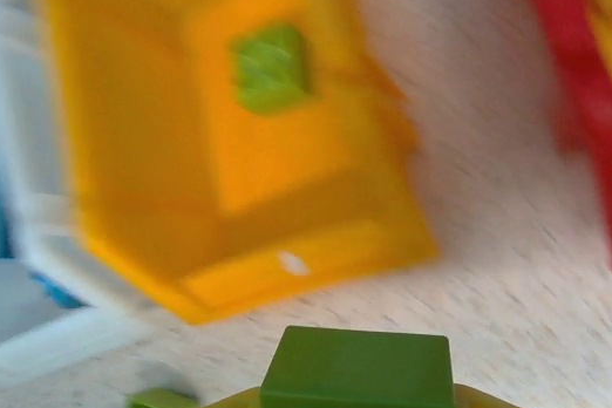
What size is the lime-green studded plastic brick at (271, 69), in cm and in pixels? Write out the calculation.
Actual size ≈ 3.8 cm
Edges: (268, 28), (275, 112)
Size in pixels = √((275 − 268)² + (112 − 28)²) = 84 px
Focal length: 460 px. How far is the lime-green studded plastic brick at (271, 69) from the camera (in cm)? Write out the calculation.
Distance = focal length × actual size / size in pixels = 460 × 3.8 / 84 = 20.8 cm
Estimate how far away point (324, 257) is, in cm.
17.5
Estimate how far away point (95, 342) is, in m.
0.226
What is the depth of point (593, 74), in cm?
10.7
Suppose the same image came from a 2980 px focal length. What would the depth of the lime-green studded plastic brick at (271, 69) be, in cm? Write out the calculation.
Distance = focal length × actual size / size in pixels = 2980 × 3.8 / 84 = 134.8 cm
